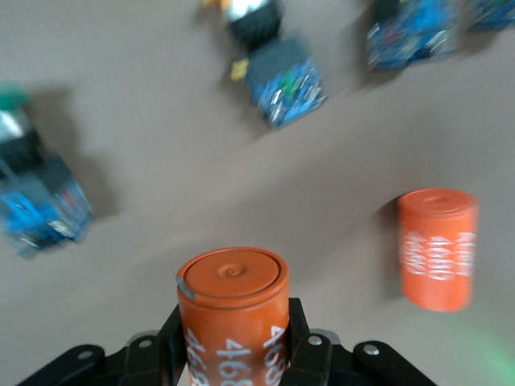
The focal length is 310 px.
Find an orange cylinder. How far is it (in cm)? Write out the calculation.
Position in the image: (231, 289)
Opposite edges: (181, 316), (288, 316)
Size in the image = 288 - 181 = 107 px
Physical size ≈ 4.1 cm
Distance = focal length × physical size / size in the image = 310 × 4.1 / 107 = 11.9 cm
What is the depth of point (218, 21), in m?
0.18
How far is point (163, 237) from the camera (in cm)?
20.7
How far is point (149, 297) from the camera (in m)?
0.22
